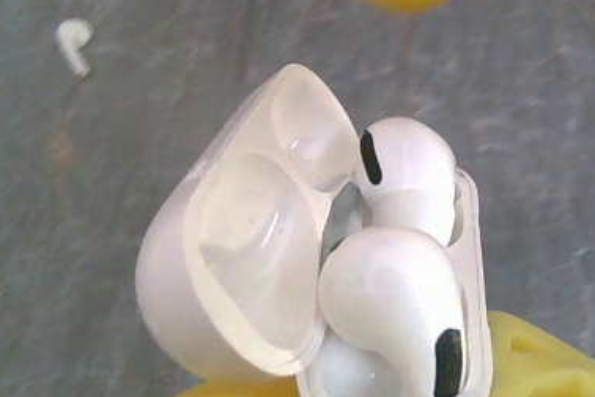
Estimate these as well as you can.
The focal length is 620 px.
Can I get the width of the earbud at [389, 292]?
1.2 centimeters
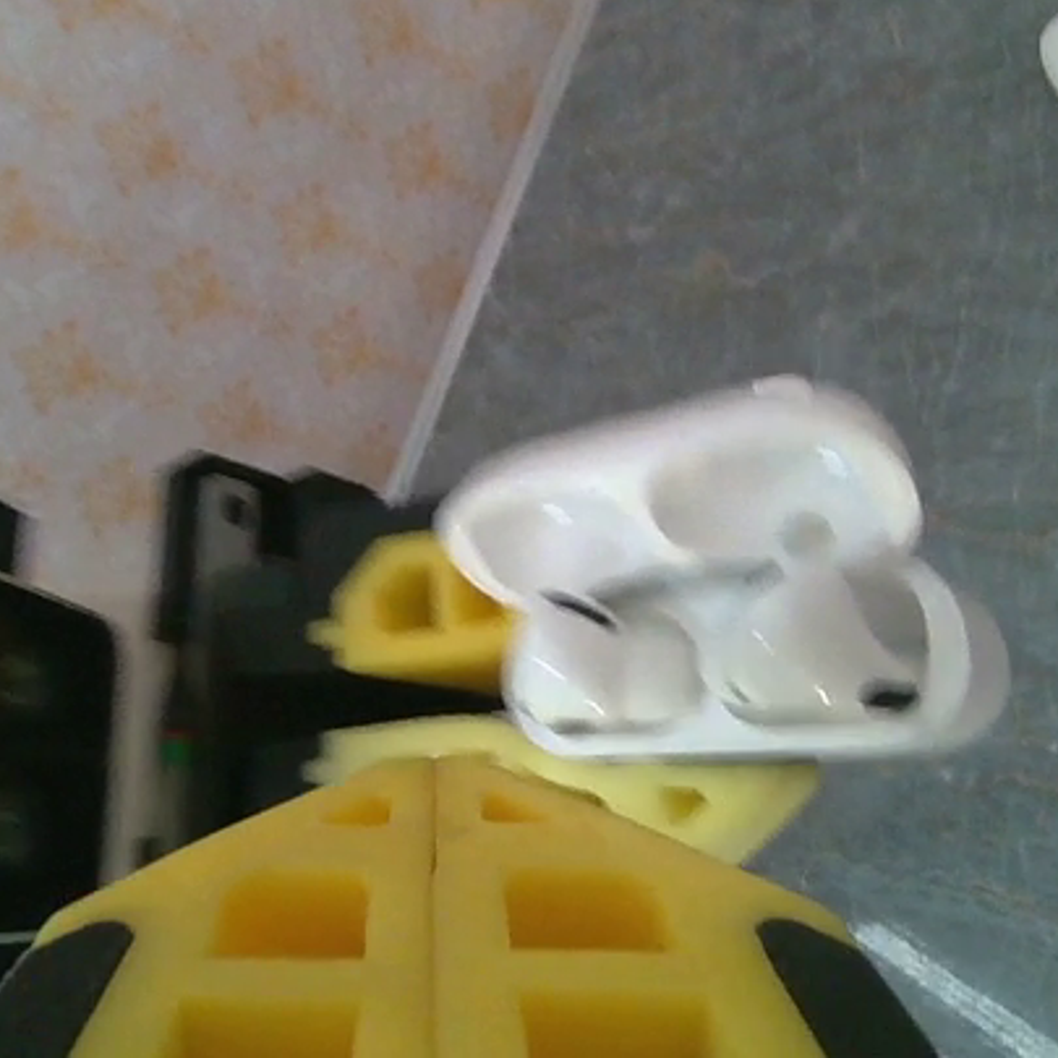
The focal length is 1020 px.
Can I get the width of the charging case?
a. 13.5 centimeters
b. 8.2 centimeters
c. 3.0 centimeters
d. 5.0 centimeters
d
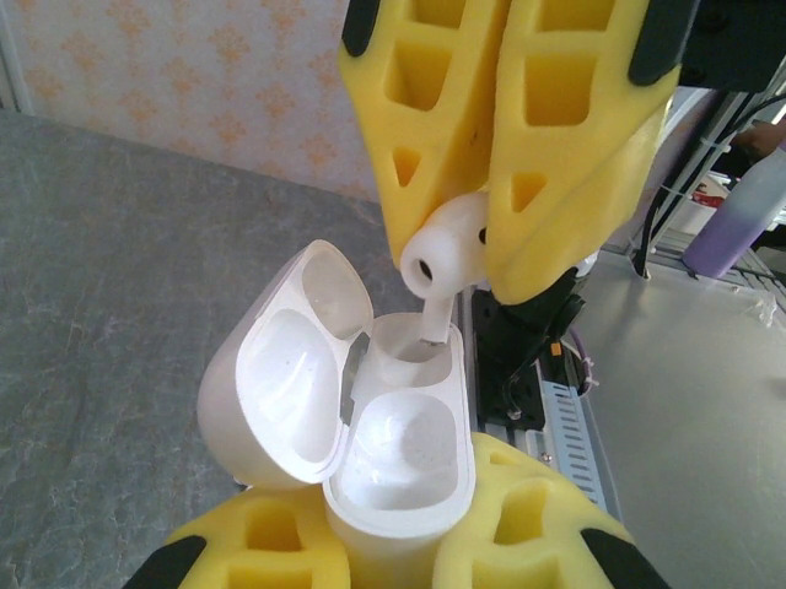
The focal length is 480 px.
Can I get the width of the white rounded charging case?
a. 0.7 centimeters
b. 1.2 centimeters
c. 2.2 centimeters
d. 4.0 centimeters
d
